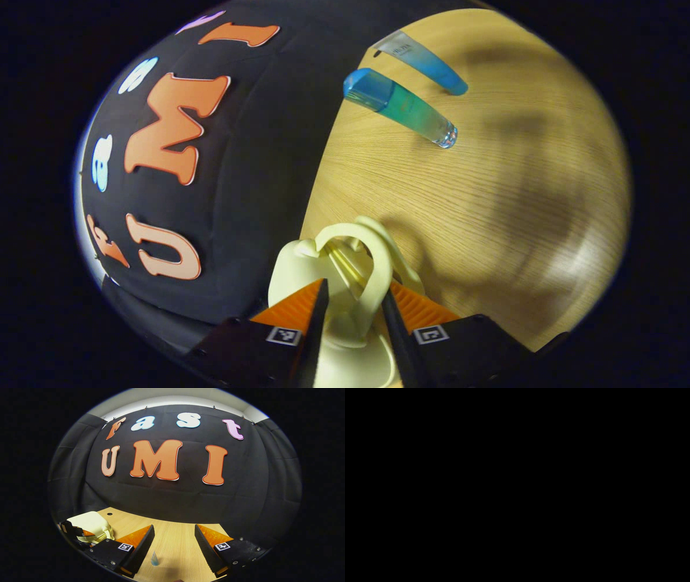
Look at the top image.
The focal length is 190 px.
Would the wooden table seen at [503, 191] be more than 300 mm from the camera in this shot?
no

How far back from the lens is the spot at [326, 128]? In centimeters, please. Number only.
62.2

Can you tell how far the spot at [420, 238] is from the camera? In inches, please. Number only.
9.2

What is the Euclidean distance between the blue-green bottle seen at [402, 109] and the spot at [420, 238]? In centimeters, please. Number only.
18.6

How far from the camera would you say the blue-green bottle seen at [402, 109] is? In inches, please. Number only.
6.0

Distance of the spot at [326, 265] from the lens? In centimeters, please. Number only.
19.8

